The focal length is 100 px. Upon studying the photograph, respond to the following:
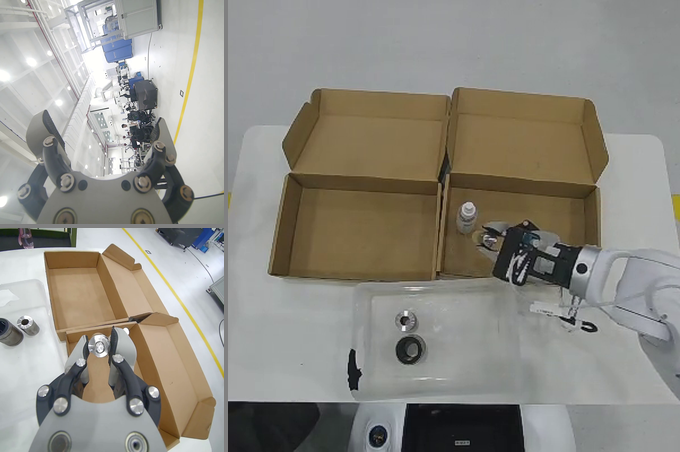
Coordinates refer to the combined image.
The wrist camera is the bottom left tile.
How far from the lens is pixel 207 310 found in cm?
190.4

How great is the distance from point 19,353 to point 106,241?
228.9 centimetres

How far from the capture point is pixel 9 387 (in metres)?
0.227

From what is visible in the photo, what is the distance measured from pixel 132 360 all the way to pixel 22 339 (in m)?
0.326

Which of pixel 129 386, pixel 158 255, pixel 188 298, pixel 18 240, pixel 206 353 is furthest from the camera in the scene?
pixel 158 255

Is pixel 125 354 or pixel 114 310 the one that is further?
pixel 114 310

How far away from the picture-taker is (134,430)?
0.051 meters

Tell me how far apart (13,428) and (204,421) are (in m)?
0.509

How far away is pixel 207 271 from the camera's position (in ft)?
9.246

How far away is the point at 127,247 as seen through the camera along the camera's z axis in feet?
5.773

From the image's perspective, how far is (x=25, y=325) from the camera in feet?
0.784

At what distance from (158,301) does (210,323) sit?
2.011m

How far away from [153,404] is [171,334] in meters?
0.448

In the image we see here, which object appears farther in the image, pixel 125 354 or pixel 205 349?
pixel 205 349

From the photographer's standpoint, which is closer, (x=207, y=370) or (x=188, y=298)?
(x=207, y=370)

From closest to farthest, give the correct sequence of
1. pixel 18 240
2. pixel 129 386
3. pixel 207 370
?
pixel 129 386 < pixel 18 240 < pixel 207 370

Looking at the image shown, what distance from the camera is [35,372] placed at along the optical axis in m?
0.257

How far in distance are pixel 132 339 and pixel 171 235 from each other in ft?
12.464

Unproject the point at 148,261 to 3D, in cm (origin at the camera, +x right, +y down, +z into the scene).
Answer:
(66.5, -143.2, 178.9)

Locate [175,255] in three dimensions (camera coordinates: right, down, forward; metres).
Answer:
(1.572, -2.078, 2.380)

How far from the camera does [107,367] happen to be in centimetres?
31.7

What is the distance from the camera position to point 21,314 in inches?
11.34

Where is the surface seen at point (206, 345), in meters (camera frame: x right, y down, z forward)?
(1.373, 0.086, 1.489)
